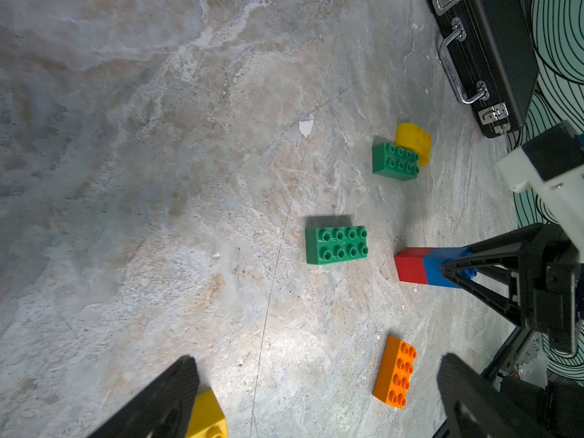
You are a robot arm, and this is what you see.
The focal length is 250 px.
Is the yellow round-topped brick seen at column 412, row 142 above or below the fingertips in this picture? Above
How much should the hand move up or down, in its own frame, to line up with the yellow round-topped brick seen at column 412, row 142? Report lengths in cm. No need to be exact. 3 centimeters up
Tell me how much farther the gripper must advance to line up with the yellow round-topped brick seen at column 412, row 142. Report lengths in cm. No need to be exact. Approximately 27 centimeters
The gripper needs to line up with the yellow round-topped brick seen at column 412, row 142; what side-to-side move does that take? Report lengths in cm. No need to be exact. 13 centimeters right
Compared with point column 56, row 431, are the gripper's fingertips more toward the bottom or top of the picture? Top
